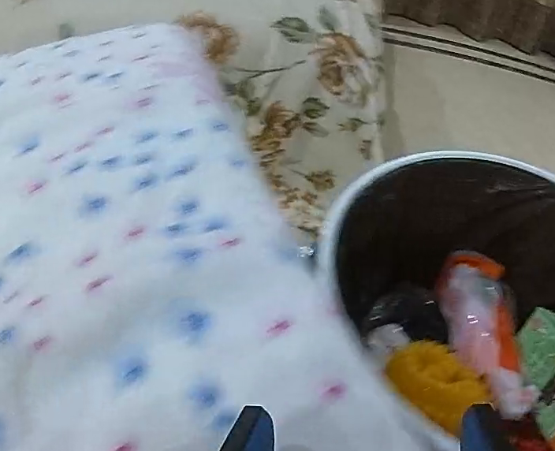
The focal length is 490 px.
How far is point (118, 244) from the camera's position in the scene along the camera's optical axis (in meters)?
0.181

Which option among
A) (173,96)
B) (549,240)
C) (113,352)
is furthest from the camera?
(549,240)

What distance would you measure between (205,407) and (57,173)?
5.35 inches

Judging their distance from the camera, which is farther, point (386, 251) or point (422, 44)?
point (422, 44)

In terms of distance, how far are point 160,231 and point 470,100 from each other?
139.4cm

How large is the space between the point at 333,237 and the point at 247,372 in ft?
0.290

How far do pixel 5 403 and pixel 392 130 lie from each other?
1.144m

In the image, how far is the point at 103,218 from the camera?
0.192 m

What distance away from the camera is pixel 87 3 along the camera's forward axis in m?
0.763

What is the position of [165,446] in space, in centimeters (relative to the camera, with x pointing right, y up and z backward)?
(-3.4, -6.1, -12.7)

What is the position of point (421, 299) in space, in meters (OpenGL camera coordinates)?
(0.095, -0.048, -0.311)

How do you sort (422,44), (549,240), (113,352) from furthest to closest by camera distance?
(422,44), (549,240), (113,352)

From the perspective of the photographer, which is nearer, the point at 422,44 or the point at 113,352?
the point at 113,352

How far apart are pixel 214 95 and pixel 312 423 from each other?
0.197m

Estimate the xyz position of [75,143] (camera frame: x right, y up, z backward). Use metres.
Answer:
(-0.103, 0.043, -0.229)

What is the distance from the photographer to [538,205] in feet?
0.907

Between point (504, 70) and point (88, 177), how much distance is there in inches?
69.61

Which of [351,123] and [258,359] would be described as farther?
[351,123]

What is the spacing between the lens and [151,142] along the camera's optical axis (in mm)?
229

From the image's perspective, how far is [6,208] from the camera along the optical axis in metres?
0.195

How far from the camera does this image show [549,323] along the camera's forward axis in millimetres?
254

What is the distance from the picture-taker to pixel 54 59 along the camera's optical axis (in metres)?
0.303

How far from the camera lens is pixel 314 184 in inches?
35.17
